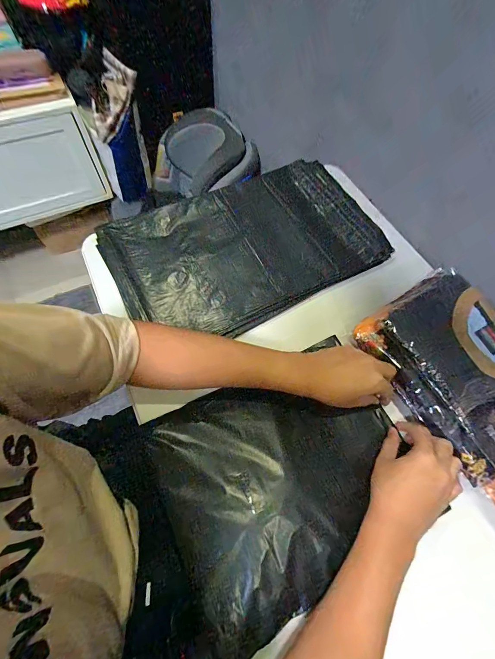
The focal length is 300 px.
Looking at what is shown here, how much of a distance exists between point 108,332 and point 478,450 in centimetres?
48.6

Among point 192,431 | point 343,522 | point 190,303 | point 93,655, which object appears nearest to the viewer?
point 93,655

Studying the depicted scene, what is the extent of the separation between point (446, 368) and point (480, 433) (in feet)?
0.30

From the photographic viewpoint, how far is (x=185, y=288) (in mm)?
524

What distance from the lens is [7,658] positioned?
7.68 inches

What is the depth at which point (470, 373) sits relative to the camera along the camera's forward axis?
1.363 feet

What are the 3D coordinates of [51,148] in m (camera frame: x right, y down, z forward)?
(-0.673, -0.624, 1.031)

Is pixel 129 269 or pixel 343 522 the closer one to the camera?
pixel 343 522

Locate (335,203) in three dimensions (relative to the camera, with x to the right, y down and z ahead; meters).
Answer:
(0.182, -0.261, 0.623)

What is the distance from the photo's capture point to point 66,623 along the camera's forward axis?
0.836ft

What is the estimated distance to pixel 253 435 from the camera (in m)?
0.41

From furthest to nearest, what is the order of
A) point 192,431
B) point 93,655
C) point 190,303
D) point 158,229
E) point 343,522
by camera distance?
point 158,229
point 190,303
point 192,431
point 343,522
point 93,655

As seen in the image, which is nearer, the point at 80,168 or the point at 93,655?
the point at 93,655

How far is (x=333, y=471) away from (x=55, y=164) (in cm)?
130.3

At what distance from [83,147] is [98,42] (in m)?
0.31

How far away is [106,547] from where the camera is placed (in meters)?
0.37

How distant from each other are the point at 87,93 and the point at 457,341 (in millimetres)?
1521

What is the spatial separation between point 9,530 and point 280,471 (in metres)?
0.28

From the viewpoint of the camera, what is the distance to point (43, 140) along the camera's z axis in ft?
3.29

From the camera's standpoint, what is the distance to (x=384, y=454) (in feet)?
1.32

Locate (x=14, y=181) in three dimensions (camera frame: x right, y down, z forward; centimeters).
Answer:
(-83.2, -52.9, 107.2)

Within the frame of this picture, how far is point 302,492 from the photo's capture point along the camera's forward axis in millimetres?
374

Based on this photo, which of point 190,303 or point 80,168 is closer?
point 190,303
